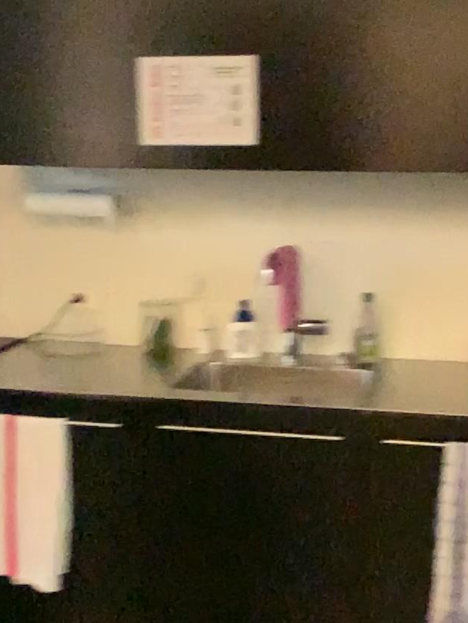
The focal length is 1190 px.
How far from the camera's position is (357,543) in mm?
2850

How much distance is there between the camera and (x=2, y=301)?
11.9ft

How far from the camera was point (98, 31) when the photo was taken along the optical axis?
306 centimetres

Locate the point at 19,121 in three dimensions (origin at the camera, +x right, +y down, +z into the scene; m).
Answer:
(-0.55, -0.49, 3.13)

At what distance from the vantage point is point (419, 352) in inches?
133

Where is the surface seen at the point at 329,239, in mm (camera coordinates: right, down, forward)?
(268, -200, 3369)

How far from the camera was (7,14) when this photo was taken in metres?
3.12

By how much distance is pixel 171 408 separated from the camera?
2.93 m

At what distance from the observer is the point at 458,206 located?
328 centimetres

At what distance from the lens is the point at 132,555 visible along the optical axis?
2992 millimetres

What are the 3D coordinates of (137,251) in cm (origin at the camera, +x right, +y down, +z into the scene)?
(-28, -17, 349)

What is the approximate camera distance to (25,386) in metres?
3.16
